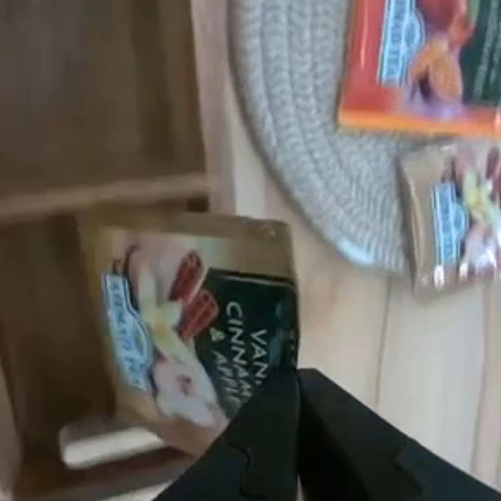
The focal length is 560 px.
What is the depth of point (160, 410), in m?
0.149
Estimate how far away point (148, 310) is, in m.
0.136
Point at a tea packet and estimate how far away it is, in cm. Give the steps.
Pixel: (477, 183)
Opposite edges: (474, 142), (493, 279)
Span in pixels = sqrt((493 - 474)^2 + (279 - 142)^2) = 138 px
Physical span ≈ 6.0 cm
Depth = focal length * physical span / span in pixels = 560 * 6.0 / 138 = 24.3 cm
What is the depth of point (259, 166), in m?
0.210
